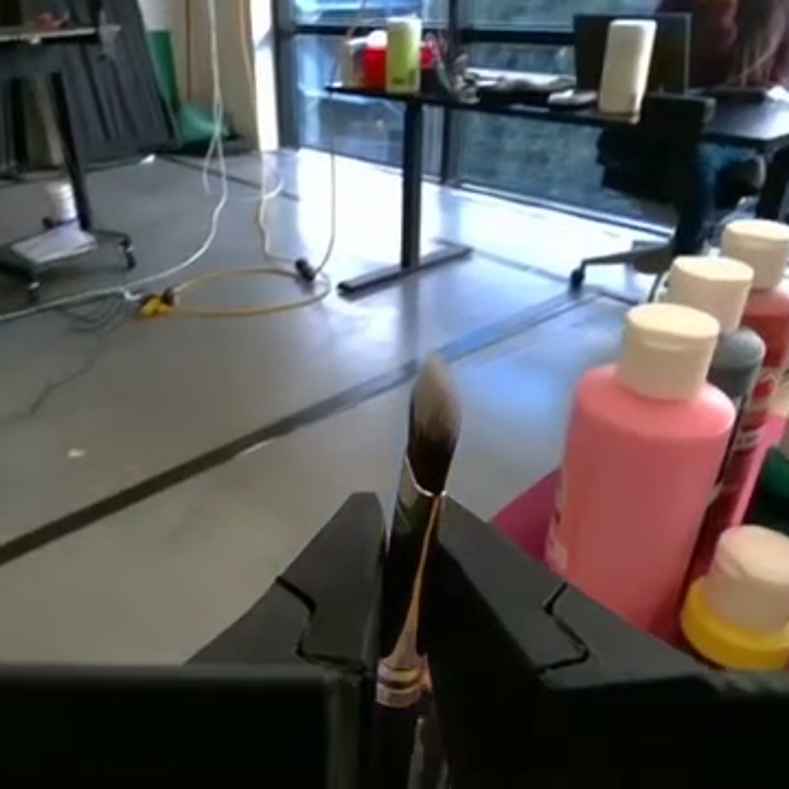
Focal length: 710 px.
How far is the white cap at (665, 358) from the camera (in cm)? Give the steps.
True span ≈ 2.9 cm
Opposite edges: (659, 397), (675, 306)
Span in the image = √((675 − 659)² + (397 − 306)²) = 92 px
Depth = focal length × true span ÷ span in the image = 710 × 2.9 ÷ 92 = 22.4 cm
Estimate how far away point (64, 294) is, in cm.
288.6
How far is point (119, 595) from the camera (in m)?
1.468
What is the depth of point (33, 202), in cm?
349.5
